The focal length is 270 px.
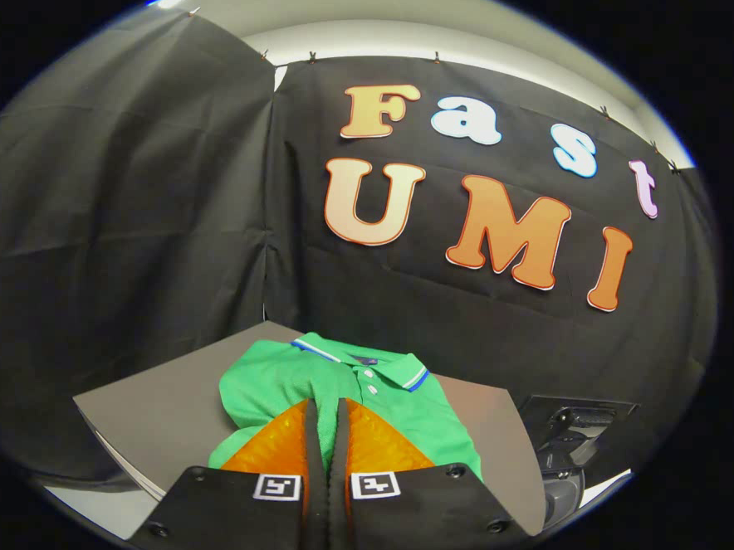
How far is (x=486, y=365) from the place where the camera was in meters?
0.839

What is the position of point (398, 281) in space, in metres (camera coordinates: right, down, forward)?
(0.108, 0.025, 0.909)

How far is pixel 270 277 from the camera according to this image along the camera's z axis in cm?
101.2

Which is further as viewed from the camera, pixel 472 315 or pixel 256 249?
pixel 256 249

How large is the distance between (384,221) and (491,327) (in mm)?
539

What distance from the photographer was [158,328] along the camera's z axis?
0.659 m

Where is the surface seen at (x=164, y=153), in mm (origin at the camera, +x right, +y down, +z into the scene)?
(-587, -449, 576)

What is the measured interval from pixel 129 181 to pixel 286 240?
629 millimetres

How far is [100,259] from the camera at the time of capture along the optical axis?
46.0cm

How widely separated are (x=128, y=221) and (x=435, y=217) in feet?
3.080

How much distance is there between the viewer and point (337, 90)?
2.917ft

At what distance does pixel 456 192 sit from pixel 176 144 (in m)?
0.918

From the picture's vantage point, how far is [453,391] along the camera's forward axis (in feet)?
1.080

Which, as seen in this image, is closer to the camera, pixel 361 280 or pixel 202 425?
pixel 202 425

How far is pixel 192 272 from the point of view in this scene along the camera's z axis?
0.752m

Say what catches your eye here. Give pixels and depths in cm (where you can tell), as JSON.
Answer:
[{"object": "grey tabletop", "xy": [163, 406], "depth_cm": 15.8}, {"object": "green polo shirt", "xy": [369, 399]}]

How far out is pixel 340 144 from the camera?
91.3 cm

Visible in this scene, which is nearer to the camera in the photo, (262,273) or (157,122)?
(157,122)
